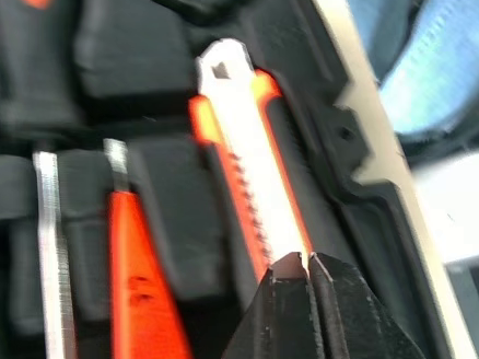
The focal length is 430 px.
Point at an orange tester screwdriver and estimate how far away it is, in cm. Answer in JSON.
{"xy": [139, 332], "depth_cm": 10.8}
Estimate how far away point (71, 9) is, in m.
0.143
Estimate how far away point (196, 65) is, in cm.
14.8
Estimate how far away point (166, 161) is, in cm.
12.8
